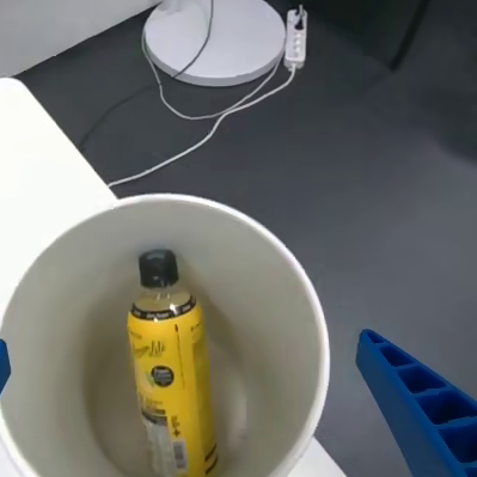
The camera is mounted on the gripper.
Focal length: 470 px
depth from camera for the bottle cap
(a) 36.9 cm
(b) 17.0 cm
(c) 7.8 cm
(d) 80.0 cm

(a) 36.9 cm

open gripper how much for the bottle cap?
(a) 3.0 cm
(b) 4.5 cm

(a) 3.0 cm

